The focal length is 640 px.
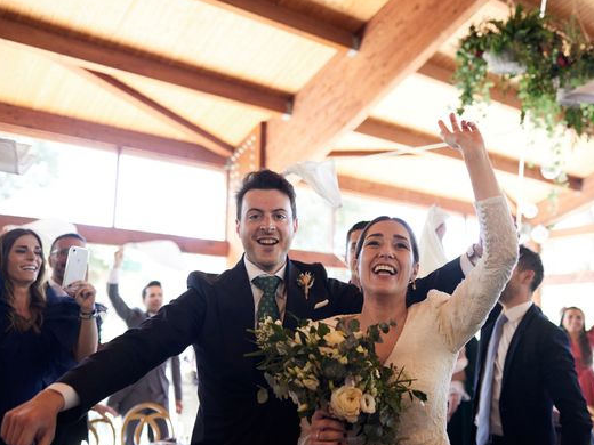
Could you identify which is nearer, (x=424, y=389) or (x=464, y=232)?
(x=424, y=389)

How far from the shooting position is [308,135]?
25.2ft

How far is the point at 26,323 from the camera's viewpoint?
2.86 meters

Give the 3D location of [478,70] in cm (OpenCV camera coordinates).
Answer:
(136, -114, 480)

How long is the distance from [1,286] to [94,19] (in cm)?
428

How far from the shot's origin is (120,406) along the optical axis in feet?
18.2

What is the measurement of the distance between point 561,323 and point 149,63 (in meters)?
4.94

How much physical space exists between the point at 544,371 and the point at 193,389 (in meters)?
1.57

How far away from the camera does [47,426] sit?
123 cm

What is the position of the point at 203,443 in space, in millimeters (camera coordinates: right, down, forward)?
(-246, 586, 1709)

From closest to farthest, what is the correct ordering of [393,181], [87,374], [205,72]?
[87,374]
[205,72]
[393,181]

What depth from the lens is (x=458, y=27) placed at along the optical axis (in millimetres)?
6130

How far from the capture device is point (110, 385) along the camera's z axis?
55.9 inches

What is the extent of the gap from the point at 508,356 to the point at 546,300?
33.2 feet

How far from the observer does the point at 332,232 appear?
996cm

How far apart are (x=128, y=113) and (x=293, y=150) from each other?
2.09 meters

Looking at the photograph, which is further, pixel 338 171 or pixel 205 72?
pixel 338 171

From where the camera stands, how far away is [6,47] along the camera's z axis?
6.70m

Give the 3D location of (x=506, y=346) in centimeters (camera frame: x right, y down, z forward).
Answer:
(91, 54, 274)

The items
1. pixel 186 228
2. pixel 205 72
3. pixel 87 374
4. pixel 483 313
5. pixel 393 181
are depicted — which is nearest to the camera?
pixel 87 374

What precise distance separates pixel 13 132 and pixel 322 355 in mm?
7045

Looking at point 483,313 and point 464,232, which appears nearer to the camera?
point 483,313

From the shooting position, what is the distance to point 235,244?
8609 millimetres
